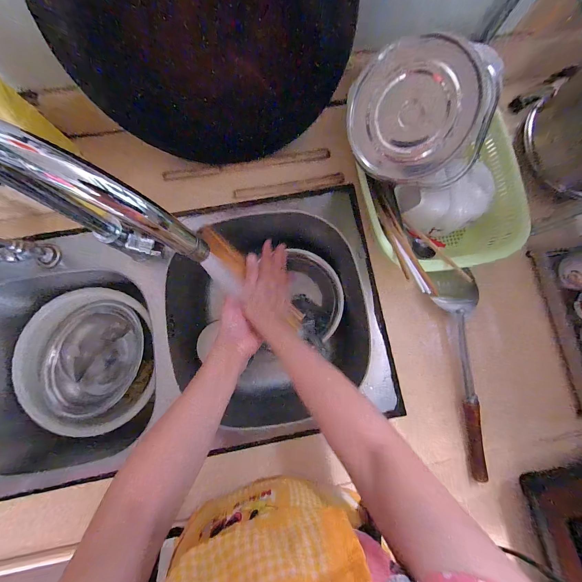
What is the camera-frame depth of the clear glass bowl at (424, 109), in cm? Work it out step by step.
Edge pixels: (346, 109), (496, 109)
Actual size parallel to the image plane ≈ 16.5 cm
Size in pixels = 496 - 346 = 150 px
Focal length ≈ 270 px
Depth = focal length * actual size / size in pixels = 270 * 16.5 / 150 = 29.7 cm
